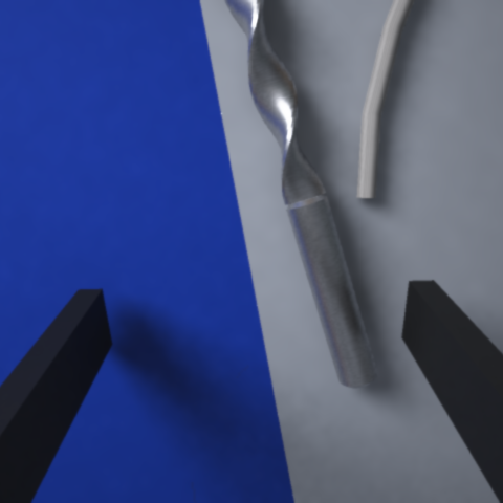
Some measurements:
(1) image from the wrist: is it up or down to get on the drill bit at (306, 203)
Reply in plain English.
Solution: Seen from the hand camera, aiming at the drill bit at (306, 203) calls for a shift up.
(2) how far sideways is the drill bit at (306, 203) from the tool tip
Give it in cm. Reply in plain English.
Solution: Centering the tool tip on the drill bit at (306, 203) calls for a sideways translation of 1.4 cm right.
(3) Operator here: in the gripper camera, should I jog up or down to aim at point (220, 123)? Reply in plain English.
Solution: Judging by the wrist camera, the tool tip reaches alignment with point (220, 123) by moving up.
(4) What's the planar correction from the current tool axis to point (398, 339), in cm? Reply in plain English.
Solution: In the plane normal to the approach direction, the tool must move to align with point (398, 339) by 4.8 cm right and 1.6 cm down.
